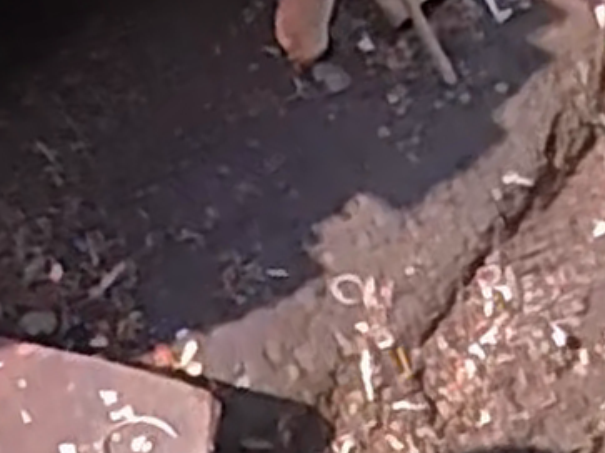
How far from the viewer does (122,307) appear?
114.7cm

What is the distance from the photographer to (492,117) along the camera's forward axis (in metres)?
1.32

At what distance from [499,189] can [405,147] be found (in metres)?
0.10

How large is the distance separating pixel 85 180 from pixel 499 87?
1.422ft

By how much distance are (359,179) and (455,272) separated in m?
0.13

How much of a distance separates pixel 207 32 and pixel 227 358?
377 mm

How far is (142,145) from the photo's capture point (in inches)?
49.70

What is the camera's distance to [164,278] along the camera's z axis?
45.99 inches

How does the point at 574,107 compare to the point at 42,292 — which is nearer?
the point at 42,292

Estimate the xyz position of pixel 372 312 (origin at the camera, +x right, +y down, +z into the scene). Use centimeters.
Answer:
(6.4, 7.8, 118.5)

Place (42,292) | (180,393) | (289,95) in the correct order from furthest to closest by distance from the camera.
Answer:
(289,95) > (42,292) > (180,393)

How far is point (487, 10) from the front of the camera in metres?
1.41

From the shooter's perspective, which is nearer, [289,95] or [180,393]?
[180,393]

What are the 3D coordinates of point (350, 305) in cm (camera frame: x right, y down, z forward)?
(4.4, 7.2, 118.1)

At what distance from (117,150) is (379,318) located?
0.986 ft

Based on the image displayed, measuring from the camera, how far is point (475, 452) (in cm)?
119.0

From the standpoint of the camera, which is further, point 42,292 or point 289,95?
point 289,95

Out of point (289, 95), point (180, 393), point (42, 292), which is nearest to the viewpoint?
point (180, 393)

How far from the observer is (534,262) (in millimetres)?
1306

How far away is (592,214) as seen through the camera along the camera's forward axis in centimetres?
137.4

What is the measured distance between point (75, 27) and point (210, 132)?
0.562 ft

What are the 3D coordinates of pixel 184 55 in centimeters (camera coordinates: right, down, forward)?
(-11.8, -17.0, 131.9)

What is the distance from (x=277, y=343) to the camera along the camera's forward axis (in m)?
1.14
